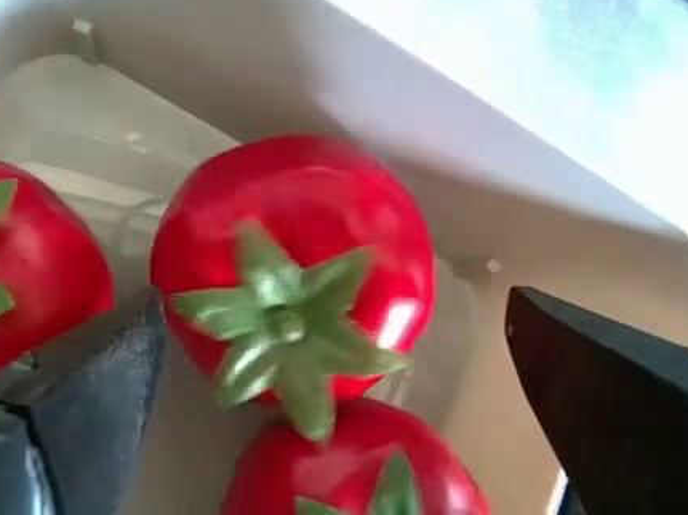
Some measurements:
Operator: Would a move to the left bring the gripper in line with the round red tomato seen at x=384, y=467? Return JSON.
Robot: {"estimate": false}
